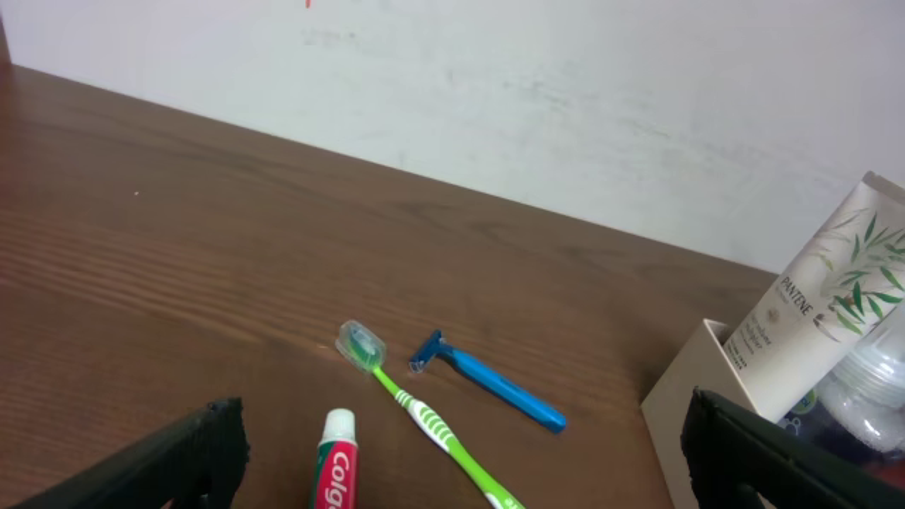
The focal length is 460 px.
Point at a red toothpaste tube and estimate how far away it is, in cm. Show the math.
Position in the image: (337, 447)
Edges: (319, 458), (357, 460)
Span in pixels = √((357 − 319)² + (460 − 458)²) = 38 px
Actual span ≈ 1.9 cm
Depth = focal length × actual span ÷ span in pixels = 460 × 1.9 ÷ 38 = 23.0 cm
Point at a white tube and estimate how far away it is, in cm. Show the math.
Position in the image: (837, 290)
Edges: (789, 265), (867, 332)
Span in pixels = √((867 − 789)² + (332 − 265)²) = 103 px
Actual span ≈ 5.5 cm
Depth = focal length × actual span ÷ span in pixels = 460 × 5.5 ÷ 103 = 24.6 cm
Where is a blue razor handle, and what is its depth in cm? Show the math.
Position in the image: (470, 366)
Edges: (441, 349), (563, 426)
Span in pixels = √((563 − 441)² + (426 − 349)²) = 144 px
Actual span ≈ 9.9 cm
Depth = focal length × actual span ÷ span in pixels = 460 × 9.9 ÷ 144 = 31.6 cm
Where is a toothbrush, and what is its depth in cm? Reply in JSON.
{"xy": [359, 345], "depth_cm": 31.5}
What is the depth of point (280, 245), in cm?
40.8
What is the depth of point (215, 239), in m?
0.391
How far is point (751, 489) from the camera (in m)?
0.077
